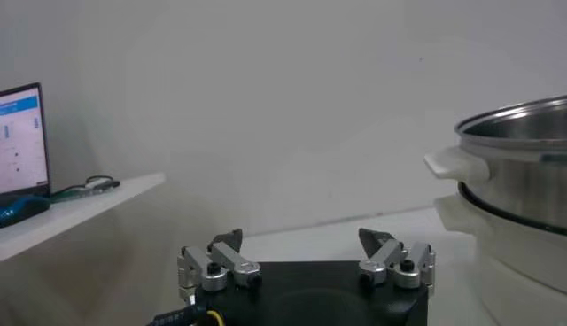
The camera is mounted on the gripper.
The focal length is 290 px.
Q: which is nearer, the surface at column 80, row 47 or the surface at column 364, row 15
A: The surface at column 364, row 15 is closer to the camera.
Q: What depth does the camera see the surface at column 434, row 311 at?
A: That's 366 millimetres.
Q: Is the surface at column 499, row 188 nearer the camera than the surface at column 331, row 202, or is it the reverse?
A: Should be the surface at column 499, row 188.
Q: Quick one: depth of the surface at column 117, row 119?
A: Maybe 707 millimetres.
Q: Estimate depth: the surface at column 407, row 213.
A: It's about 649 millimetres away.
Q: What's the 3D distance the surface at column 117, row 119 to the surface at column 80, row 47?
A: 184 millimetres
